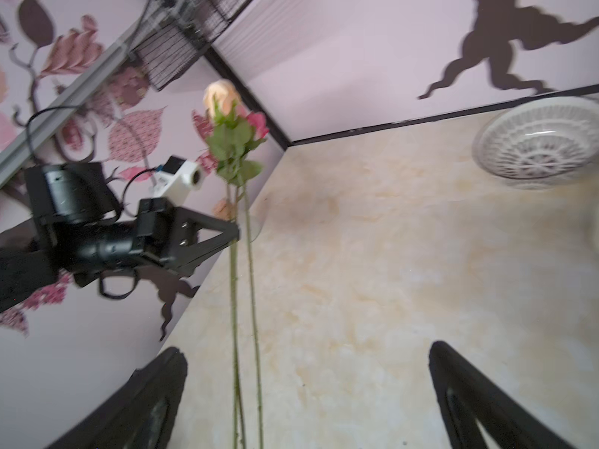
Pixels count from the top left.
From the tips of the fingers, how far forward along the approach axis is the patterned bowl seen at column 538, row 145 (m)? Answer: 0.257 m.
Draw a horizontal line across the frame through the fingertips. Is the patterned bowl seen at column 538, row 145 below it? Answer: No.
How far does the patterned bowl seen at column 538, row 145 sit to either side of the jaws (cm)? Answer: 28.8 cm right.
